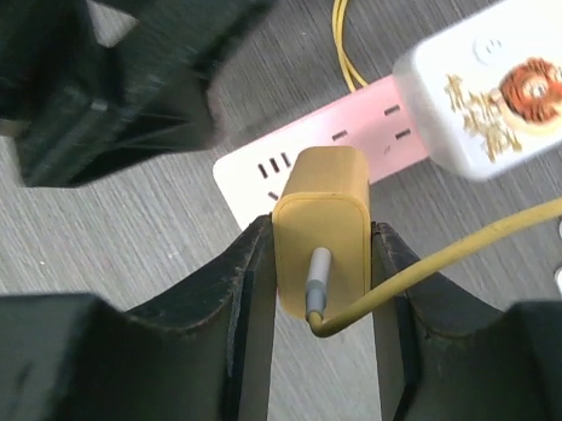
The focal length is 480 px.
To bring the white square adapter at x=503, y=84 horizontally closer to the mustard-yellow block-shaped plug at x=322, y=205, is moving it leftward in the image the wrong way?
No

In the horizontal range covered by the mustard-yellow block-shaped plug at x=322, y=205 and the white square adapter at x=503, y=84, is the white square adapter at x=503, y=84 at the right or left end?
Right

